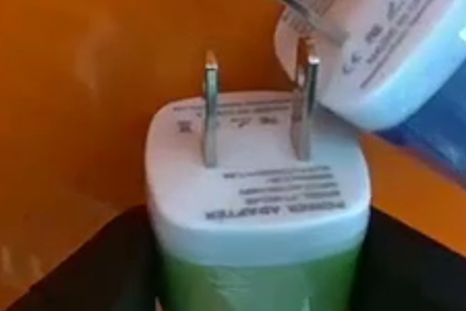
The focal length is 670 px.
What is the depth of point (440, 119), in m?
0.082
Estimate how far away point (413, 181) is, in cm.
13.8
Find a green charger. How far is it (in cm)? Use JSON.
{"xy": [255, 253], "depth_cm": 8.0}
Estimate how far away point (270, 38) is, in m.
0.107
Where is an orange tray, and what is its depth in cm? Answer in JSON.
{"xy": [67, 44], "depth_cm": 9.6}
